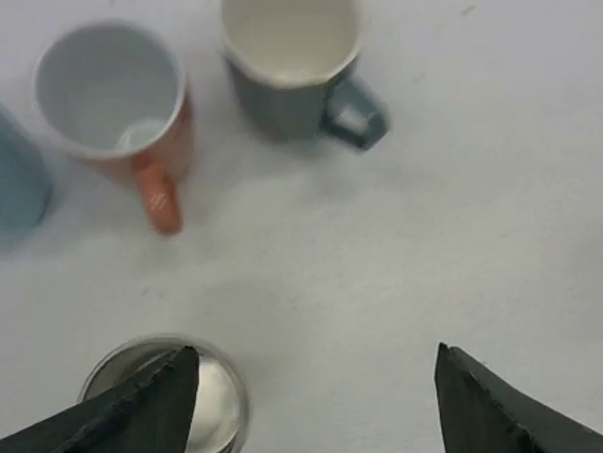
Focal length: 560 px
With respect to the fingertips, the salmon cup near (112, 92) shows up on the left side of the frame.
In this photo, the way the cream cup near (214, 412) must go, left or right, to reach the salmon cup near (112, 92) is left.
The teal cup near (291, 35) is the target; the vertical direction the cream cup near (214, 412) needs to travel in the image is up.
